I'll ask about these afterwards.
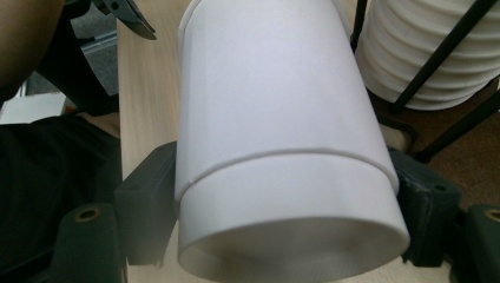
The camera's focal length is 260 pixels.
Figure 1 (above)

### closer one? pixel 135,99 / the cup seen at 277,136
the cup seen at 277,136

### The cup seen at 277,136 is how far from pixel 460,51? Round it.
13 centimetres

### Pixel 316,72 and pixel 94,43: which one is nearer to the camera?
pixel 316,72

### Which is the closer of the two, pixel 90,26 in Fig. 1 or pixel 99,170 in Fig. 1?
pixel 99,170 in Fig. 1

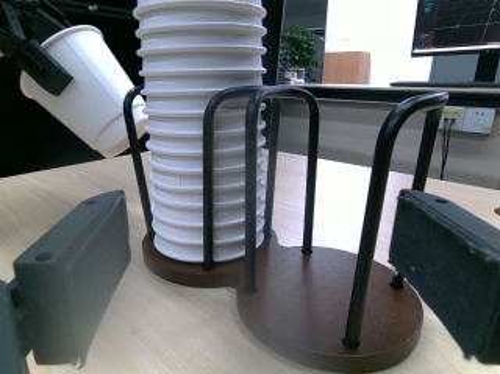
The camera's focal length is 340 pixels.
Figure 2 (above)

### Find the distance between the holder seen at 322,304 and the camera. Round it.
19 centimetres

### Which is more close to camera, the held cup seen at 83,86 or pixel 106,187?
the held cup seen at 83,86

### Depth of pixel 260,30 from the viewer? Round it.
21 centimetres

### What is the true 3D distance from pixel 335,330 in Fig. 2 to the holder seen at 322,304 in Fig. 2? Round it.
2 centimetres

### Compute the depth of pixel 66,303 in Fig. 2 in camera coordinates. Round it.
6 centimetres

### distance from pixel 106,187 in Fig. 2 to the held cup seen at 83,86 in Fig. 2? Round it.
18 centimetres

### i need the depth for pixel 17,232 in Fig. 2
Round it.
30 centimetres

